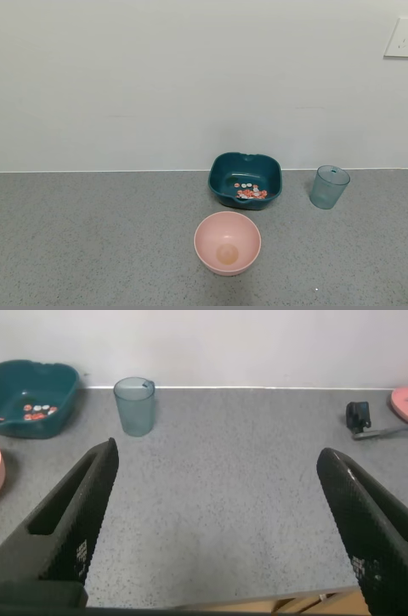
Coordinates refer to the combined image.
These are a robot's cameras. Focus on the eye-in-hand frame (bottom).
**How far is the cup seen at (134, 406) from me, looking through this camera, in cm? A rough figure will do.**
The camera is separated from the cup seen at (134, 406) by 56 centimetres.

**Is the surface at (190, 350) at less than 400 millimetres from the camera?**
no

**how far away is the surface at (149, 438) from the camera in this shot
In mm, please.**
From where the picture was taken, the surface at (149, 438) is about 636 millimetres away.

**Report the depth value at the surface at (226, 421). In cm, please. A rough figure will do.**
The surface at (226, 421) appears at a camera distance of 70 centimetres.

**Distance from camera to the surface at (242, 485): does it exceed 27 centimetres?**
yes

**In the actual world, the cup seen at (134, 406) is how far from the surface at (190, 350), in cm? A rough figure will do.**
A straight line from the cup seen at (134, 406) to the surface at (190, 350) would be 24 centimetres long.

